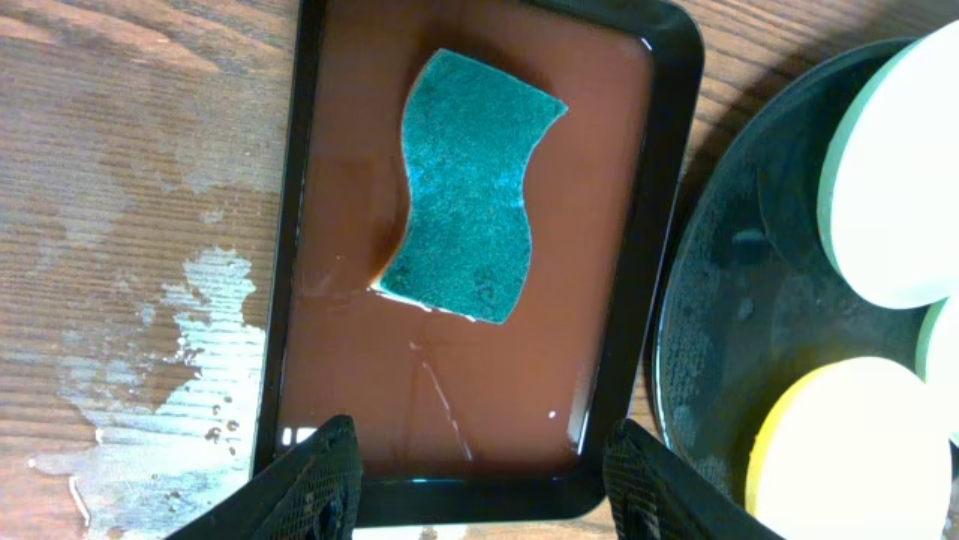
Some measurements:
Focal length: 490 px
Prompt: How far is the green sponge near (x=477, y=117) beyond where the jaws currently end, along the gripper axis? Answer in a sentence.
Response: Looking down the gripper's axis, the fingertips are behind the green sponge near (x=477, y=117) by 16.2 cm.

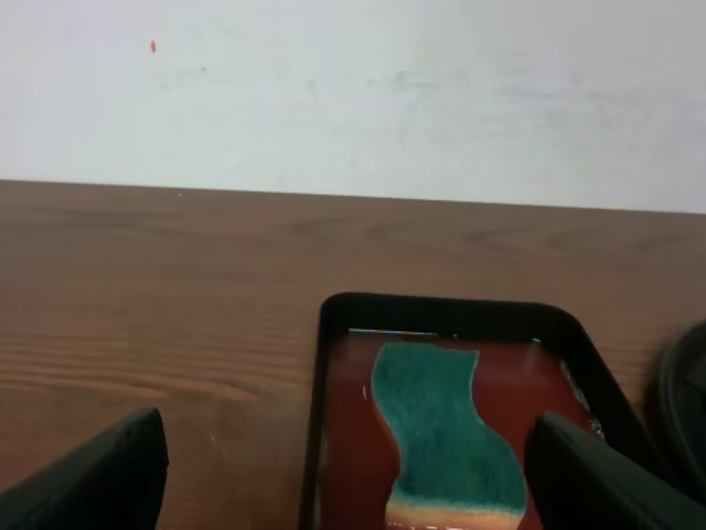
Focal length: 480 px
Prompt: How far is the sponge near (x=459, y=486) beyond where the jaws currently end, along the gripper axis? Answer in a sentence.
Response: Looking down the gripper's axis, the fingertips are behind the sponge near (x=459, y=486) by 9.6 cm.

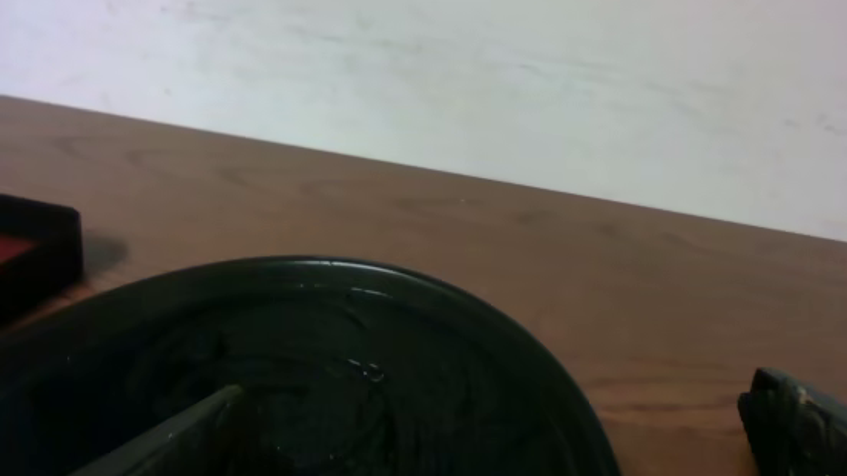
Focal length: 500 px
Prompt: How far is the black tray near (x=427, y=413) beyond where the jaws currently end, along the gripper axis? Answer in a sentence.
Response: Looking down the gripper's axis, the fingertips are behind the black tray near (x=427, y=413) by 16.0 cm.

